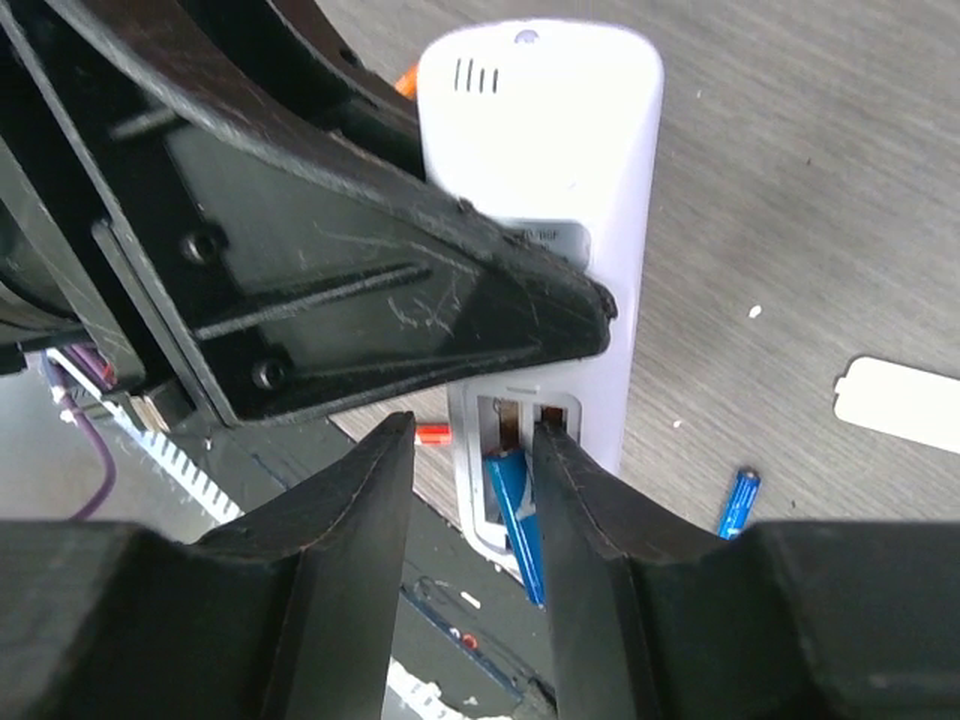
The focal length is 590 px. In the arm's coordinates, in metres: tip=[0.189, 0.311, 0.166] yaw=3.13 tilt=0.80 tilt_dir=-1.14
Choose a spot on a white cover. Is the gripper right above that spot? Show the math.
White cover: pixel (900, 402)
Where the gripper would land: (471, 430)
Error right in the picture: about 0.124 m
Error up in the picture: about -0.014 m, after correcting for the viewing angle (in raw pixels, the point is above the landing spot)
Picture right, in the arm's axes = (cos(yaw), sin(yaw)) = (cos(3.13), sin(3.13)) = (-1.000, 0.012)
Picture up, in the arm's axes = (-sin(yaw), cos(yaw)) = (-0.012, -1.000)
Move = error right * picture right + error up * picture up = 0.124 * (-1.000, 0.012) + (-0.014) * (-0.012, -1.000) = (-0.124, 0.015) m
New position = tip + move = (0.189, 0.311) + (-0.124, 0.015) = (0.065, 0.326) m
Distance to move = sqrt((-0.124)^2 + 0.015^2) = 0.125 m
Lined up (within 0.02 m)? 0.125 >= 0.02, so no
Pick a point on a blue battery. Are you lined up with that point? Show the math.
Blue battery: pixel (507, 503)
Where the gripper would land: (471, 430)
Error right in the picture: about 0.012 m
Error up in the picture: about -0.017 m
Picture right, in the arm's axes = (cos(yaw), sin(yaw)) = (cos(3.13), sin(3.13)) = (-1.000, 0.012)
Picture up, in the arm's axes = (-sin(yaw), cos(yaw)) = (-0.012, -1.000)
Move = error right * picture right + error up * picture up = 0.012 * (-1.000, 0.012) + (-0.017) * (-0.012, -1.000) = (-0.012, 0.017) m
New position = tip + move = (0.189, 0.311) + (-0.012, 0.017) = (0.177, 0.328) m
Distance to move = sqrt((-0.012)^2 + 0.017^2) = 0.021 m
Lined up (within 0.02 m)? 0.021 >= 0.02, so no
